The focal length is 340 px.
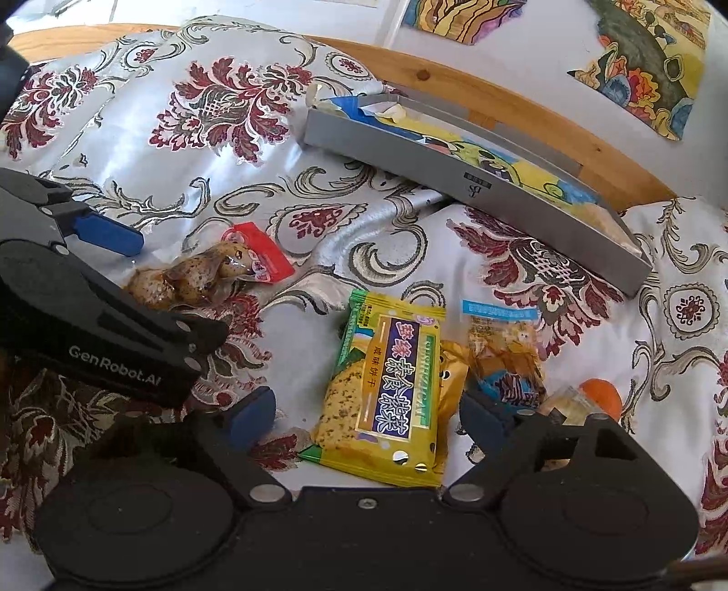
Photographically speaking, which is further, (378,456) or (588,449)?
(378,456)

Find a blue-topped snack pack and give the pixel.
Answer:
(509,353)

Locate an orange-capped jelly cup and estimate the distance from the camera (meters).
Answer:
(600, 395), 0.168 meters

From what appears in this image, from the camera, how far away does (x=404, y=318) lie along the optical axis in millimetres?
188

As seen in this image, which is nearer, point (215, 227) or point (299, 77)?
point (215, 227)

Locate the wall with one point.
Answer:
(565, 38)

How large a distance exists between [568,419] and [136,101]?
40.6cm

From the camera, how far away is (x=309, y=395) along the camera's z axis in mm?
163

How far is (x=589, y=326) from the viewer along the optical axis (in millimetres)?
212

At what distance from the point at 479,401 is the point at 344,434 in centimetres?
5.5

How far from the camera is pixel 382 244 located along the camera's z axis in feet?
0.726

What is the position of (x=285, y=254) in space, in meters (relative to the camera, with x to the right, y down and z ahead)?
(-0.055, -0.038, 0.217)

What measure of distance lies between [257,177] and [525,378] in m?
0.270

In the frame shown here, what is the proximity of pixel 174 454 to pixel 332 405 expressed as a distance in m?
0.077

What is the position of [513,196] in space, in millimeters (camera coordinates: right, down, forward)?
(118, -95, 247)

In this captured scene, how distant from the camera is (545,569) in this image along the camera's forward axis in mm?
34

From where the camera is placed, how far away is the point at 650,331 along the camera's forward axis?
0.674 ft

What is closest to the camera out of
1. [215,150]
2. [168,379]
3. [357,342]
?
[168,379]

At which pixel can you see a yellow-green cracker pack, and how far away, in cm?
(386, 390), 15.2 cm

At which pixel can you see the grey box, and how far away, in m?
(477, 191), 0.259 m

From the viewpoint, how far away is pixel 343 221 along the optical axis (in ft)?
0.706

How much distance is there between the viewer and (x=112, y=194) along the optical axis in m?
0.196
